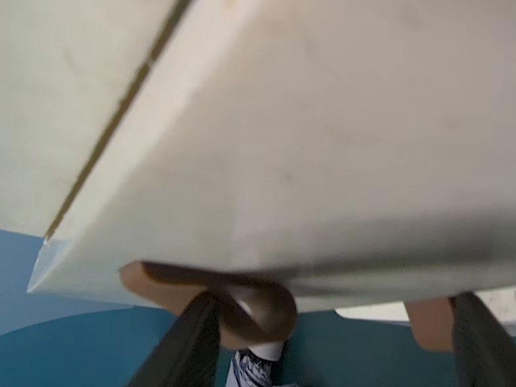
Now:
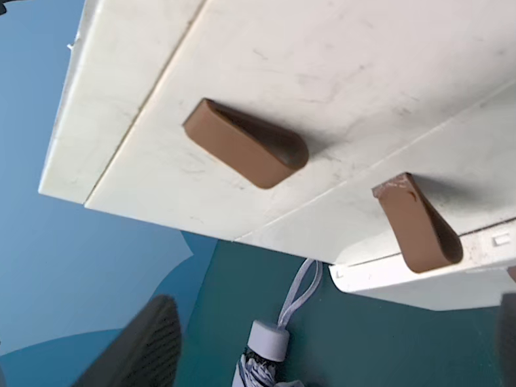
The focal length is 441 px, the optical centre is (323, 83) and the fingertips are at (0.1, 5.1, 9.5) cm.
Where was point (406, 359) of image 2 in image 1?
[407, 366]
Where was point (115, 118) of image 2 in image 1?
[51, 184]
